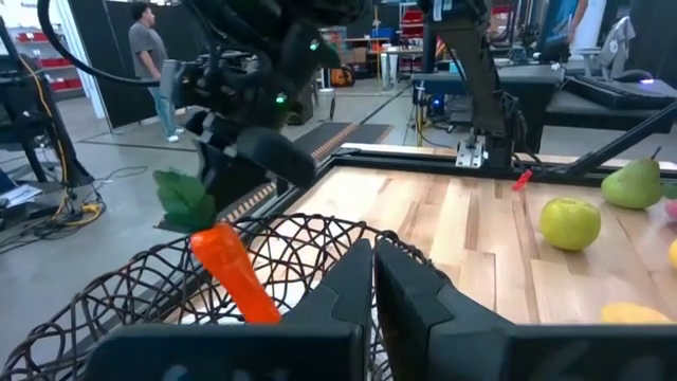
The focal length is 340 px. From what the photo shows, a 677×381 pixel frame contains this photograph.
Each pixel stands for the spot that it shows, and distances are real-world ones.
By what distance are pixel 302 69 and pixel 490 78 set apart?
37.2 cm

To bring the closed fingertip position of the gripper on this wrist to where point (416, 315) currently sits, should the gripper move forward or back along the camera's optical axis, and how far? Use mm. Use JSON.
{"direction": "back", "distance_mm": 46}

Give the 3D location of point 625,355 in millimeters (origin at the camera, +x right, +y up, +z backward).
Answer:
(30, -17, -36)

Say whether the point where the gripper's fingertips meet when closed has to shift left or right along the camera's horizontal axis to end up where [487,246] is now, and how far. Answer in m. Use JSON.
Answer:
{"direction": "right", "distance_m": 0.212}

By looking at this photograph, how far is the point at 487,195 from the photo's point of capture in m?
0.670

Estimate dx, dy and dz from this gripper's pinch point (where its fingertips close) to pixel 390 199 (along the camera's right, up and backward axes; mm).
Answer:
(87, 9, -569)

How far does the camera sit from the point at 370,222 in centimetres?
60.2

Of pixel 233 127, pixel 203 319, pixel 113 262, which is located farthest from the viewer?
pixel 113 262

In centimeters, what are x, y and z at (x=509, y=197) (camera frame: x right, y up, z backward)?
(32.3, -0.5, -65.6)

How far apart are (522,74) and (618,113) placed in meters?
0.288

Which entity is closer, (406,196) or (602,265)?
(602,265)

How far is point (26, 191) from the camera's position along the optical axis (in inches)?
117.33

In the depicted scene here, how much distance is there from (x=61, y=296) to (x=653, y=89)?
2811mm

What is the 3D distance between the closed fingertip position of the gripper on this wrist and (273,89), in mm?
232

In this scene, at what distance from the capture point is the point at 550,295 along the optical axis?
1.378 ft

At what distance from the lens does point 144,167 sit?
3.745 metres

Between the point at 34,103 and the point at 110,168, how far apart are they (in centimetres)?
98.8

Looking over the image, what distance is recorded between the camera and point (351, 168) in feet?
2.732

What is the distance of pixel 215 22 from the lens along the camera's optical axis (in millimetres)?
262

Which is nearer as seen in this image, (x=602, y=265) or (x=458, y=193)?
(x=602, y=265)

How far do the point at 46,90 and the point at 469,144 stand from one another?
12.235ft

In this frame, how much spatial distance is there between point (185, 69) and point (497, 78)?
48.1 centimetres

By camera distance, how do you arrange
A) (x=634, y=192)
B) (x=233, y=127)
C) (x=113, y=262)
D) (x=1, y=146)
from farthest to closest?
(x=1, y=146)
(x=113, y=262)
(x=634, y=192)
(x=233, y=127)

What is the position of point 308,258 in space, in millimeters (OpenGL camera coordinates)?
(-50, -97, -517)

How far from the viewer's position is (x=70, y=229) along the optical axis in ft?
8.560

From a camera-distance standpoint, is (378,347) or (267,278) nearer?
(378,347)

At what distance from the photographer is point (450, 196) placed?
0.674 m
